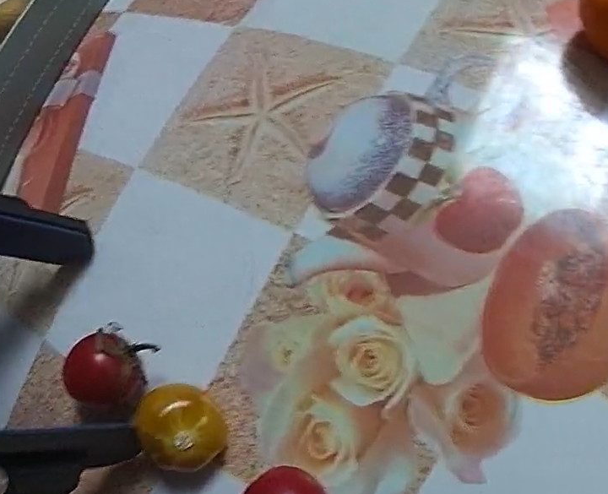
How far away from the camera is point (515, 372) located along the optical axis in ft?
0.392

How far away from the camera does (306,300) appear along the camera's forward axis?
0.459ft

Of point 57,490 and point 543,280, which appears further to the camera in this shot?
point 543,280

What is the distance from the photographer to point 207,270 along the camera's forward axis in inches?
5.94

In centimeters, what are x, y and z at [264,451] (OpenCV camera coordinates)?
(-1.0, 5.3, 12.8)

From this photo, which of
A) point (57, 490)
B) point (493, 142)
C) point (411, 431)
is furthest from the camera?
point (493, 142)

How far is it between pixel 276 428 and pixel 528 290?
7.6cm

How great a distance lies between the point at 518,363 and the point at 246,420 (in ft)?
0.239

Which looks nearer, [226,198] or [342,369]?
[342,369]

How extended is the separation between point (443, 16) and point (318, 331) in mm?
117

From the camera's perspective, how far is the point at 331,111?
15.9cm

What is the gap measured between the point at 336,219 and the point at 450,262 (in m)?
0.033

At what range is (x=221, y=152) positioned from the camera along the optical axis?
0.539ft

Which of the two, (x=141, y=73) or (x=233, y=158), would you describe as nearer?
(x=233, y=158)

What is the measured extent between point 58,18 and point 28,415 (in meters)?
0.165

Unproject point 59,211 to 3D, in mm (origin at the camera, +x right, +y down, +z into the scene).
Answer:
(-88, -17, 177)

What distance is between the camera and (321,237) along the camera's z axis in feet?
0.476

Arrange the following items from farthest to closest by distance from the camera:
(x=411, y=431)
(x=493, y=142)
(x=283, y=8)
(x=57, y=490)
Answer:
(x=283, y=8), (x=493, y=142), (x=411, y=431), (x=57, y=490)

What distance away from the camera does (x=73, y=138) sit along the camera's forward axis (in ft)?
0.617

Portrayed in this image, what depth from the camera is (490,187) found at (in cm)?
13.8

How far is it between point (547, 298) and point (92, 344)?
122 millimetres

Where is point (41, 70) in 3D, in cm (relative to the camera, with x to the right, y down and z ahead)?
(-10.9, -8.3, 19.6)

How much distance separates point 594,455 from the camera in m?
0.107
